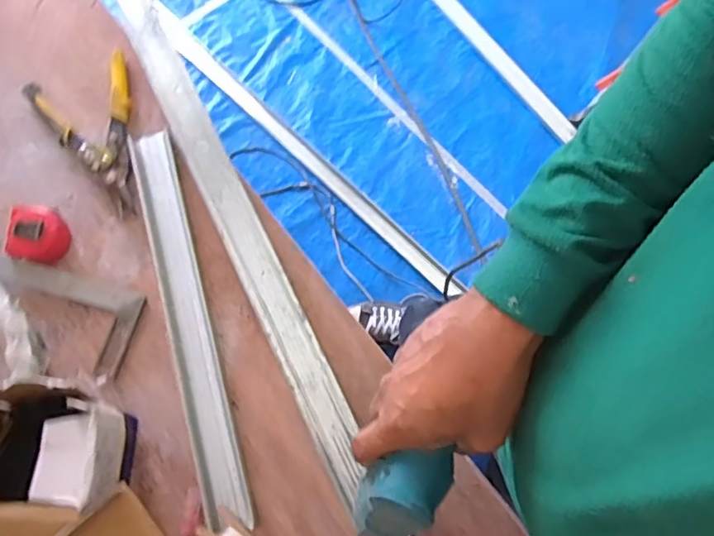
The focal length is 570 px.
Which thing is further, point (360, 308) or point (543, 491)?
point (360, 308)

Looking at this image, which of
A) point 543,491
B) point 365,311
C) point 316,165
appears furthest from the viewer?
point 316,165

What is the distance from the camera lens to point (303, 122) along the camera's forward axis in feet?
4.931

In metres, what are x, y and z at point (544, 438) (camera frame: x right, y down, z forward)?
(0.112, 0.102, 0.342)

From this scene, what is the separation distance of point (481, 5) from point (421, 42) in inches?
8.49

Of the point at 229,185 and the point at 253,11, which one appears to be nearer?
the point at 229,185

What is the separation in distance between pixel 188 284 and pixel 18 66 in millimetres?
393

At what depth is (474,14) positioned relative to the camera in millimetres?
1605

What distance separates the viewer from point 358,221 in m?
1.430

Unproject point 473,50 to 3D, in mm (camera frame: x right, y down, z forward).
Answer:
(316, -585, 1548)

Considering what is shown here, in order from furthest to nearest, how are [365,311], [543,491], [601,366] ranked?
1. [365,311]
2. [543,491]
3. [601,366]

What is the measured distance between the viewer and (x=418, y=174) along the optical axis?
145.9 cm

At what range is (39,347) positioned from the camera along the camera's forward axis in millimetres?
650

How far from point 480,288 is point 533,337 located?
4.4 cm

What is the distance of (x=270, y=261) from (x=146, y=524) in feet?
0.977

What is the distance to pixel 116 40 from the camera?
2.505ft

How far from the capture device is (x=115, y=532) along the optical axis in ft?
1.701

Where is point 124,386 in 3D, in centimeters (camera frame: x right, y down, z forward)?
(-26.1, 13.3, 64.4)

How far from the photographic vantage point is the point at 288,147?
1.476 metres

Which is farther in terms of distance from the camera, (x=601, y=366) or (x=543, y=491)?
(x=543, y=491)

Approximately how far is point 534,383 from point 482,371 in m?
0.041

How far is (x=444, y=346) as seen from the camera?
0.365m

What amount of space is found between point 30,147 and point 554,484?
72.0 centimetres
